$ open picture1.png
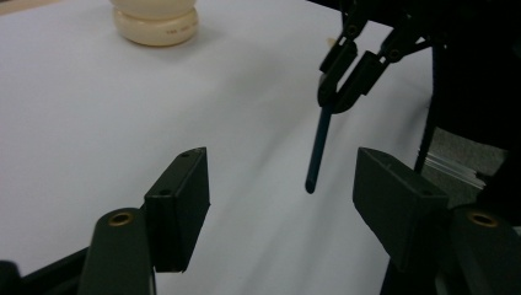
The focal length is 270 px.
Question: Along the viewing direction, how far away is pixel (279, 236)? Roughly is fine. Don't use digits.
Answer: Eighteen centimetres.

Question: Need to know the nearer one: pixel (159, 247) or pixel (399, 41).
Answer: Pixel (159, 247).

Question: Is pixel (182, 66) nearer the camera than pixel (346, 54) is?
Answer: No.

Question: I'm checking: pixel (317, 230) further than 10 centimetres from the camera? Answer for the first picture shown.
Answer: Yes.

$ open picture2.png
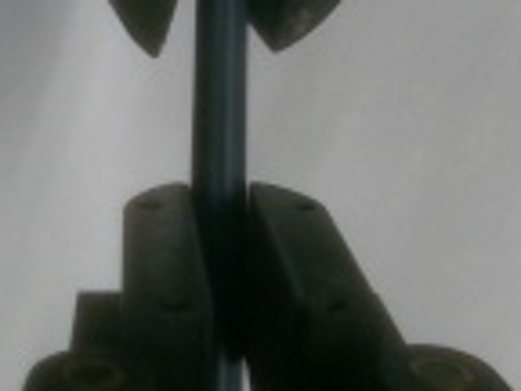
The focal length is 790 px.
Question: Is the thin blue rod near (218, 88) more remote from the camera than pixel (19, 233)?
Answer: No.

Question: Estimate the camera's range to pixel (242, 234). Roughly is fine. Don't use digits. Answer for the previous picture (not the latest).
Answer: Eighteen centimetres.

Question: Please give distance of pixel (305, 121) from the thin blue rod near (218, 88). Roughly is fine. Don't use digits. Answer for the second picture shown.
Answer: Ten centimetres.

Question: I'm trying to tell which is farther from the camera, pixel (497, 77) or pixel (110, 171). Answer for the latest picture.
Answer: Pixel (497, 77).

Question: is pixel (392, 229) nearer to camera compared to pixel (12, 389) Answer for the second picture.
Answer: No.

